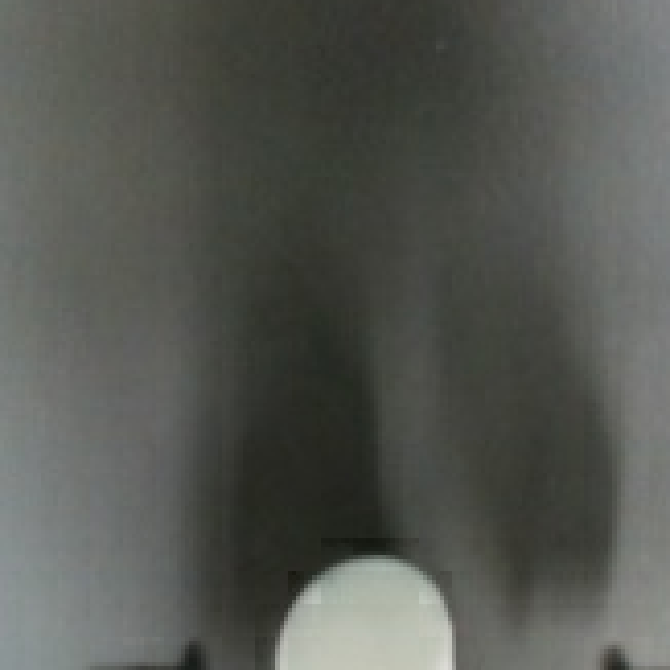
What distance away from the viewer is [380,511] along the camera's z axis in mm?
123

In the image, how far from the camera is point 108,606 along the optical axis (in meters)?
0.13

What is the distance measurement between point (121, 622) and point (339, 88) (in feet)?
0.24

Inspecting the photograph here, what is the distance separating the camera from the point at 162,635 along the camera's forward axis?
129 millimetres

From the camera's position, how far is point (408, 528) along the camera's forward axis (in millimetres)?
123

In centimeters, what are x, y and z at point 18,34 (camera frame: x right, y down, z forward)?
(-5.2, -2.8, 11.1)

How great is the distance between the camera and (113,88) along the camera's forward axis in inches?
4.40

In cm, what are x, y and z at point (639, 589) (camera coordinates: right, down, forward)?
(5.9, 2.8, 12.4)

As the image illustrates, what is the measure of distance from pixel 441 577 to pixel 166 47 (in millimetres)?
74

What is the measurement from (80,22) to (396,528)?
7.4 cm

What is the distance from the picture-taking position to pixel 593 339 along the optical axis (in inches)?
4.58

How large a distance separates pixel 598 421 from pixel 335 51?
0.201 ft

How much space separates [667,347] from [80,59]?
4.19 inches

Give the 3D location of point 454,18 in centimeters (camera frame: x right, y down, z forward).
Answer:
(2.0, -2.9, 10.8)

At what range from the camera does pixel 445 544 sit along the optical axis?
0.12 metres

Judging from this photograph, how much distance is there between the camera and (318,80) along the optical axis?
110 mm

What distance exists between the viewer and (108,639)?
13.0 centimetres
